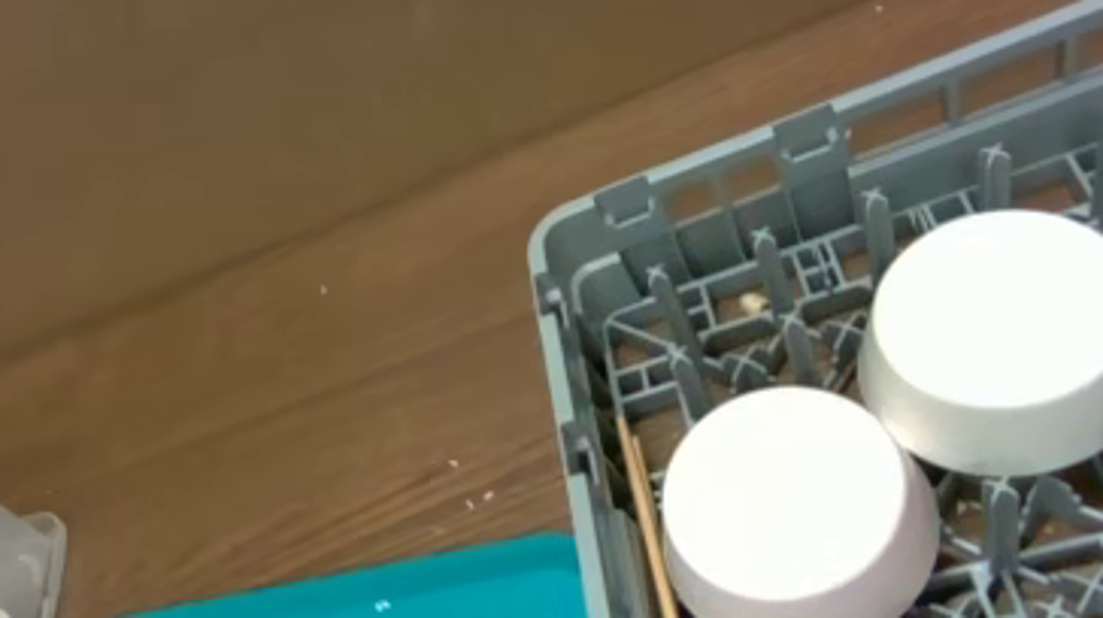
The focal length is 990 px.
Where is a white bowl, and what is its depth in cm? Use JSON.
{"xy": [1010, 358], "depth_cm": 39.0}
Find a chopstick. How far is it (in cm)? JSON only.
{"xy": [625, 437], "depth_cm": 53.4}
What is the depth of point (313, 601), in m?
0.595
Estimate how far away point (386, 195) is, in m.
0.755
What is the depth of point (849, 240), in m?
0.535
